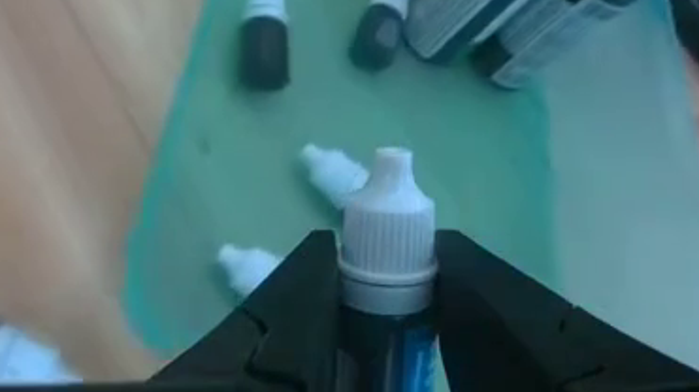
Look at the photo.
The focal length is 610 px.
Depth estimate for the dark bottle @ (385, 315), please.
roughly 0.097 m
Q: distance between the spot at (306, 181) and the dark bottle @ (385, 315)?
roughly 0.135 m
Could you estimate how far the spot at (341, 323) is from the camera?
roughly 0.100 m
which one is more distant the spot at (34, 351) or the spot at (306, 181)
the spot at (306, 181)
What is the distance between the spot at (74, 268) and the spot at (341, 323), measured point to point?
roughly 0.118 m
